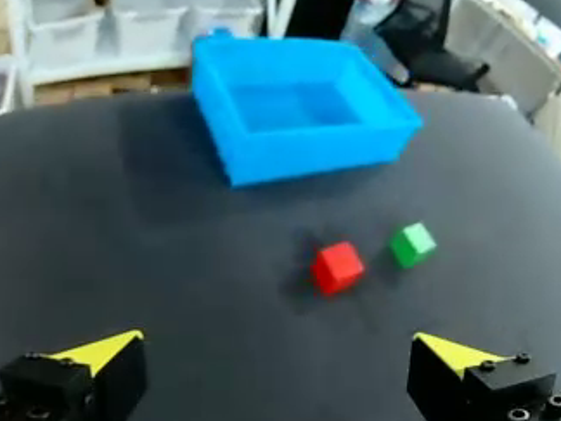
| closest between pixel (x=291, y=213) and pixel (x=309, y=104) | pixel (x=291, y=213) |
| nearer the camera, pixel (x=435, y=4) or pixel (x=321, y=300) | pixel (x=321, y=300) |
| viewer distance to pixel (x=558, y=18) (centimetres) | 197.9 |
| pixel (x=435, y=4) / pixel (x=558, y=18) distance (centimetres) | 186.3 |
| Euclidean pixel (x=291, y=213)–pixel (x=182, y=310) (centimetres) | 14.3 |
| real distance pixel (x=286, y=409) to pixel (x=321, y=300) (centimetres) | 10.0 |
